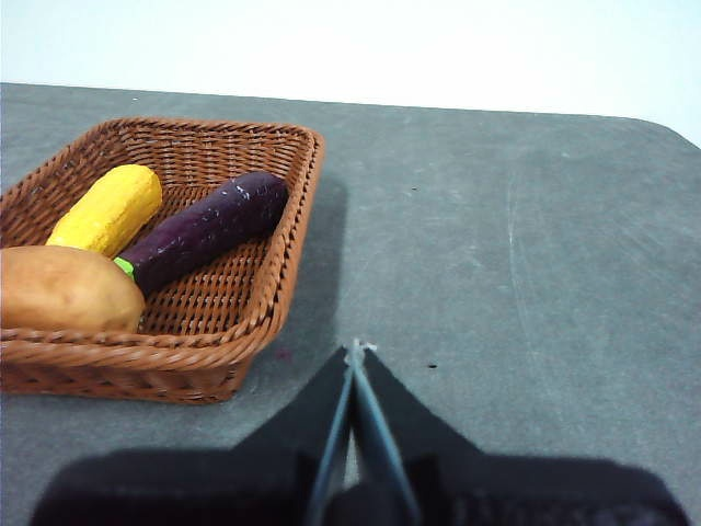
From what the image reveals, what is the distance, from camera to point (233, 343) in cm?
21.2

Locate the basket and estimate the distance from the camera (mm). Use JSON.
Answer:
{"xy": [257, 312], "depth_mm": 226}

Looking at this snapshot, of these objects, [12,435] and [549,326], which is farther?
[549,326]

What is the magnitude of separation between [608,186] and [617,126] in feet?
0.744

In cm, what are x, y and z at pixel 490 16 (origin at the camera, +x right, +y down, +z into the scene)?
(17.2, -32.2, 65.3)

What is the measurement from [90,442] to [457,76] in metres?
0.634

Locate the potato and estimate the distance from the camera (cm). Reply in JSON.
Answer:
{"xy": [66, 289], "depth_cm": 23.3}

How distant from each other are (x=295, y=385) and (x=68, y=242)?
6.31 inches

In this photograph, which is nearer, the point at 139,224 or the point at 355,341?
the point at 355,341

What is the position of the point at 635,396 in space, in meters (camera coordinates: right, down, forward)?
(0.158, 0.077, 0.284)

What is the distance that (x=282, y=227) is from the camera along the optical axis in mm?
296

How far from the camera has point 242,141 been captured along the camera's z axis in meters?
0.433

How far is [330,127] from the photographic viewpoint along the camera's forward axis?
0.632 m

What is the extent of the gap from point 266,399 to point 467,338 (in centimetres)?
13.1

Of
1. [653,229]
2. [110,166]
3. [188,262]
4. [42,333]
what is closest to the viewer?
[42,333]

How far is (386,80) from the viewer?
2.312ft

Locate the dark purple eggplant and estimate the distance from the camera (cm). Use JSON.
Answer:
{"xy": [203, 230], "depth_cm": 32.8}

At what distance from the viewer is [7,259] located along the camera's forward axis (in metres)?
0.239

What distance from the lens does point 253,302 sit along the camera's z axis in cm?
25.7

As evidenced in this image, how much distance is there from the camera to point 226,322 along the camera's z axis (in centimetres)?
30.2
